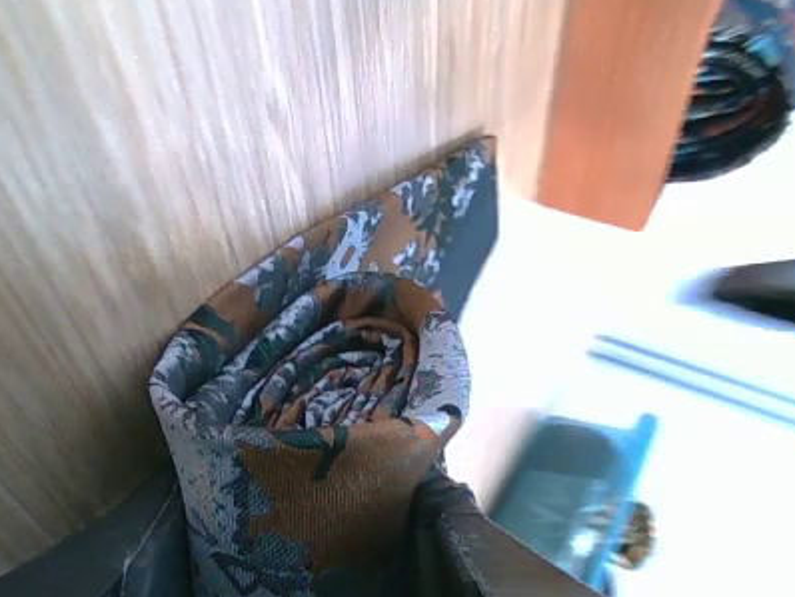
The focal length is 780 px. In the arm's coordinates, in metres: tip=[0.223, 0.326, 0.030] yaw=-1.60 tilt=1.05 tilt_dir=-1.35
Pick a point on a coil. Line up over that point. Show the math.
Coil: pixel (316, 364)
Where the gripper would land: (210, 429)
Offset right in the picture ≈ 0.008 m
Offset up in the picture ≈ 0.018 m
Picture right, in the arm's axes = (cos(yaw), sin(yaw)) = (cos(-1.60), sin(-1.60)) = (-0.029, -1.000)
Picture up, in the arm's axes = (-sin(yaw), cos(yaw)) = (1.000, -0.029)
Move = offset right · picture right + offset up · picture up = 0.008 · (-0.029, -1.000) + 0.018 · (1.000, -0.029) = (0.018, -0.009) m
New position = tip + move = (0.223, 0.326) + (0.018, -0.009) = (0.241, 0.317) m
Distance to move = √(0.018² + (-0.009)²) = 0.02012 m
Lined up before the move (within 0.02 m)? 0.02012 ≥ 0.02, so no
